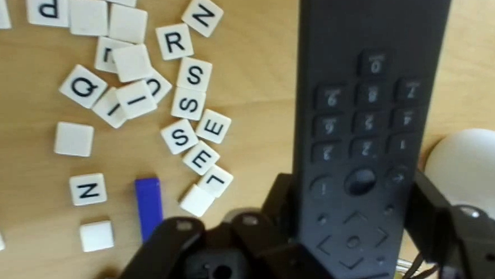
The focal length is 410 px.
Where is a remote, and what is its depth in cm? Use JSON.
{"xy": [368, 21], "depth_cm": 11.8}
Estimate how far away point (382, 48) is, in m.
0.122
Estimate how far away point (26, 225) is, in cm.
26.2
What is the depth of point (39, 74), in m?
0.233
